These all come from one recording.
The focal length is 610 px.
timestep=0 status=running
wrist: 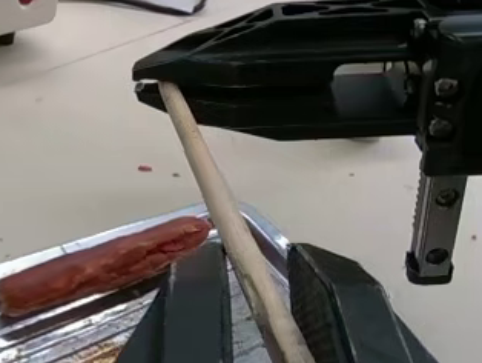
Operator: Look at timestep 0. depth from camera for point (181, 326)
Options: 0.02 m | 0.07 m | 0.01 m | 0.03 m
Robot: 0.07 m
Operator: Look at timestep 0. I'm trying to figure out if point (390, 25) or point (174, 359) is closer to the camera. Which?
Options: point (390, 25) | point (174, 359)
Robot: point (174, 359)
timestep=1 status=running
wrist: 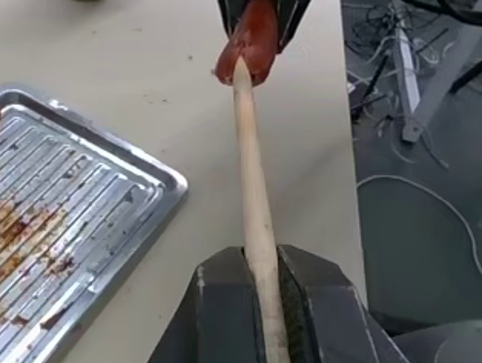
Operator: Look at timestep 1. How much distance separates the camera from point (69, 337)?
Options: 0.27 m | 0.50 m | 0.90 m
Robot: 0.27 m
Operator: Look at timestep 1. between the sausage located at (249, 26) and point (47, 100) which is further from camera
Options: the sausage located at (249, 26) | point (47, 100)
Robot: point (47, 100)
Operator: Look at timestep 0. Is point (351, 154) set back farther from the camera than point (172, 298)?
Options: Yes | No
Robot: Yes
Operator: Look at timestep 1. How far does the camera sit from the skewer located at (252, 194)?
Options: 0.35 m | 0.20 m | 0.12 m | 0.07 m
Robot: 0.12 m
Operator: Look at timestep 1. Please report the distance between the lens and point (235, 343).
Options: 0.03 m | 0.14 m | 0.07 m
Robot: 0.07 m
